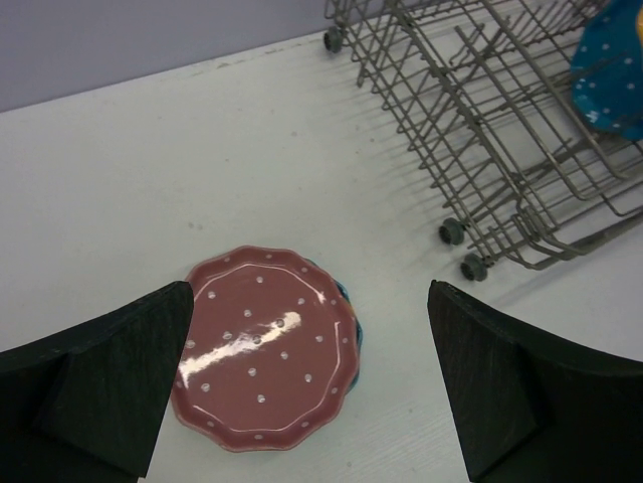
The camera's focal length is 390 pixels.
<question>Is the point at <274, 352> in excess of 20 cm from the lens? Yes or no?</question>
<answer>yes</answer>
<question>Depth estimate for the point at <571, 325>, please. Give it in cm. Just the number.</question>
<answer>48.0</answer>
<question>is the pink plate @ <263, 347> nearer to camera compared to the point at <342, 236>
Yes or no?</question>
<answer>yes</answer>
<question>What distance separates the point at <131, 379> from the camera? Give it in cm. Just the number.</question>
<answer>10.4</answer>
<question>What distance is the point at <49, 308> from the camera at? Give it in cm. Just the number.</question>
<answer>41.3</answer>
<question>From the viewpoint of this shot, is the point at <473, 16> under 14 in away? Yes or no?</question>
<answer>no</answer>
